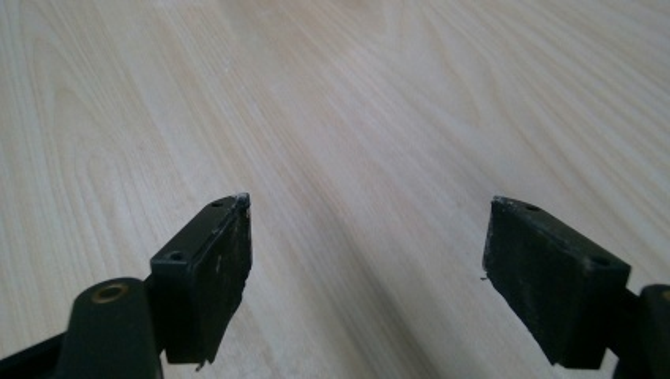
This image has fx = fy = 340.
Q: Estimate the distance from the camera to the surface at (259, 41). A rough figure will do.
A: Approx. 19 centimetres
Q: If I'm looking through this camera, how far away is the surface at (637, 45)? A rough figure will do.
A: Approx. 17 centimetres
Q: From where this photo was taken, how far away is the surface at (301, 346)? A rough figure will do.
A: Approx. 14 centimetres
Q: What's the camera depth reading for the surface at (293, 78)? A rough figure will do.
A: Approx. 18 centimetres
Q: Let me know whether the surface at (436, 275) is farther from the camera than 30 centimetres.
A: No
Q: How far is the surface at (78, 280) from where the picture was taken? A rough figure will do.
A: Approx. 15 centimetres
